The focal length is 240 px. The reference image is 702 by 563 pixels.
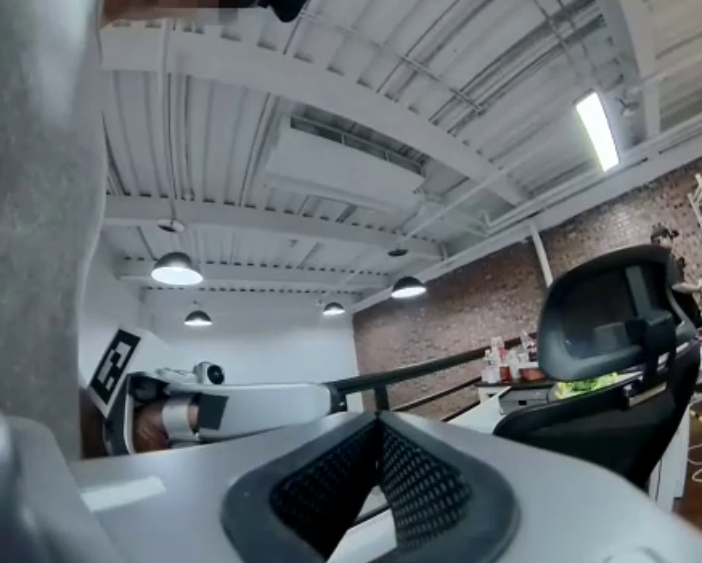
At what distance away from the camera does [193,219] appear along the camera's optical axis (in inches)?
102.95

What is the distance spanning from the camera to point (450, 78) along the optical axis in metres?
1.529

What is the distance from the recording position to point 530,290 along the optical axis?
3.080 m

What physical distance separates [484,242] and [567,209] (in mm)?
1389

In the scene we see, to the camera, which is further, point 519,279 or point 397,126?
point 519,279

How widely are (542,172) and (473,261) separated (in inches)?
74.35

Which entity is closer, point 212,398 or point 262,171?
point 212,398

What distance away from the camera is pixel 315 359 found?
19.476 feet

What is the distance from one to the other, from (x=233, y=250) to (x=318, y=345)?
126.46 inches

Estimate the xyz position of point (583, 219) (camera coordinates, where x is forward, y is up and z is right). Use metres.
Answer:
(2.399, 0.898, 3.131)

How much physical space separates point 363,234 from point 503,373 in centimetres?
287.5

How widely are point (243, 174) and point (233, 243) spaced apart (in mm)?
1674

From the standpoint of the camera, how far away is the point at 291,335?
19.101 ft

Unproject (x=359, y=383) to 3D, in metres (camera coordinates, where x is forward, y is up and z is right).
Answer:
(1.188, -0.527, 0.035)

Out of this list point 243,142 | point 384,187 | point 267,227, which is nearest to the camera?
point 243,142

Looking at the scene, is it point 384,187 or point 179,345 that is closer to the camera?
point 384,187

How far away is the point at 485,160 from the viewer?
2409 mm

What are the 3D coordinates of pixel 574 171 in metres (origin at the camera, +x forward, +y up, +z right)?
(2.469, 1.638, 3.125)

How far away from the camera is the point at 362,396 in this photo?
7006mm

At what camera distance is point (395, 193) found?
252.9 cm

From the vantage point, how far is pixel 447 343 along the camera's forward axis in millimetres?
4452

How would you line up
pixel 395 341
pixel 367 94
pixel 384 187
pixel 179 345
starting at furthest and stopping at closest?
pixel 395 341, pixel 179 345, pixel 384 187, pixel 367 94

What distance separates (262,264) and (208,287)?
156.5cm
